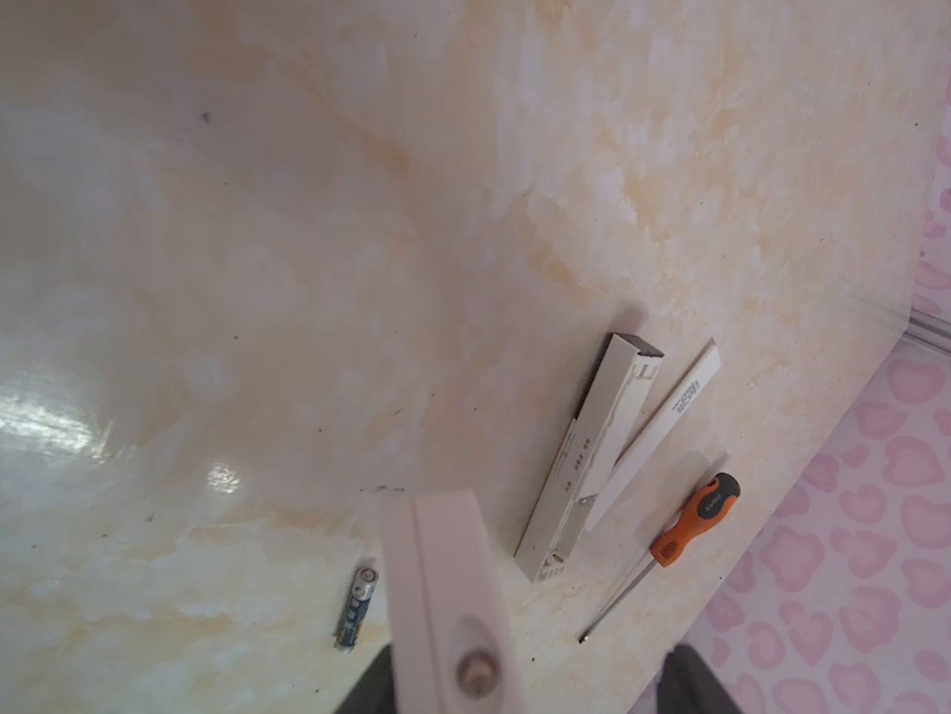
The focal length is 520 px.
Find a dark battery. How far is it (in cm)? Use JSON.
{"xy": [365, 577], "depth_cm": 24.2}
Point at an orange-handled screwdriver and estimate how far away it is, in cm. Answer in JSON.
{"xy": [706, 509], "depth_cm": 47.5}
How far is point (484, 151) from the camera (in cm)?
18.4
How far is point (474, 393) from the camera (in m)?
0.238
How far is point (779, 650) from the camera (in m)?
0.758
